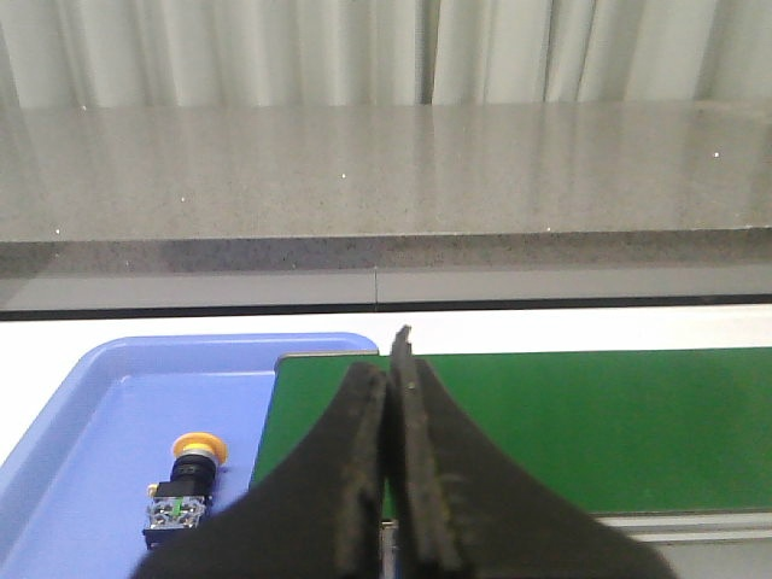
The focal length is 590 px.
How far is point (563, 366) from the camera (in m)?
0.438
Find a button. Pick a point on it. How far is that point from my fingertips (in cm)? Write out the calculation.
Where the fingertips would meet: pixel (384, 434), depth ≈ 11.6 cm
Button: pixel (185, 486), depth ≈ 38.2 cm
Forward = object depth − fingertip depth = 38.2 − 11.6 = 26.6 cm
Right of the fingertips ≈ -12.8 cm
Down from the fingertips ≈ 10.8 cm
Straight-line distance = √(forward² + right² + down²) = √(26.6² + (-12.8)² + 10.8²) = 31.4 cm
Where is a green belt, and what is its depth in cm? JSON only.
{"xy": [579, 422], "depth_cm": 38.8}
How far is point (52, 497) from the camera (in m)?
0.417
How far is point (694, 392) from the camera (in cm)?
40.9
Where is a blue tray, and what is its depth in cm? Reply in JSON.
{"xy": [72, 436], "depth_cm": 45.7}
